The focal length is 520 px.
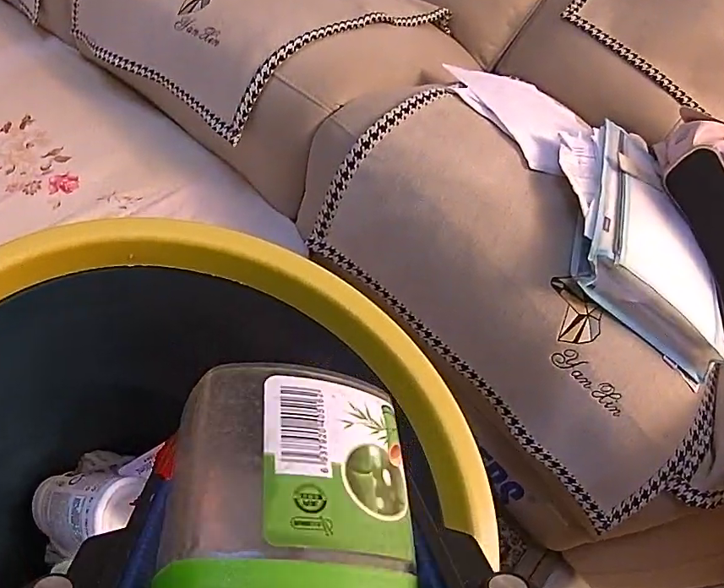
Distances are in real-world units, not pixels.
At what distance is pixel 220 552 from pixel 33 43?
1.412 metres

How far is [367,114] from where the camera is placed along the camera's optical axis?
2.293ft

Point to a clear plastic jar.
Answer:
(290, 525)

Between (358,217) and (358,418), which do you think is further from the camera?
(358,217)

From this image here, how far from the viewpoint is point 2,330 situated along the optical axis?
0.531ft

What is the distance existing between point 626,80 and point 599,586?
973 millimetres

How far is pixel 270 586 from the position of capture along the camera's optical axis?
0.220 feet

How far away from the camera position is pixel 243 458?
8.3 cm

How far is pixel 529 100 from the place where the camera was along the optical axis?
837 millimetres

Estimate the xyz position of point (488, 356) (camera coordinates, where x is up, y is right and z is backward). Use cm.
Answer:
(-7.7, 16.6, -66.2)

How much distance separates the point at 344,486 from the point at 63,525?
8.18 inches

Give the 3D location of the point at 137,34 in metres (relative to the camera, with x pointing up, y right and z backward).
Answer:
(0.502, -0.390, -0.821)

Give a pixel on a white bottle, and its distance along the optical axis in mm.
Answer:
(78, 509), 206 mm

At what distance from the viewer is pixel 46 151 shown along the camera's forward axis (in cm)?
81.1

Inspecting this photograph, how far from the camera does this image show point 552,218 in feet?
2.096

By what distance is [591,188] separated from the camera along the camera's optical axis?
24.98 inches

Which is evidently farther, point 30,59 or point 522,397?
point 30,59

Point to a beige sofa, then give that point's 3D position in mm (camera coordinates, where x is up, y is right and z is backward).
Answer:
(277,27), at (422, -114, -734)

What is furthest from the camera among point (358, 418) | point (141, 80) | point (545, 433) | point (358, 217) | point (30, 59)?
point (30, 59)

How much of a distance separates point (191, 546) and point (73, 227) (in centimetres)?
14.6
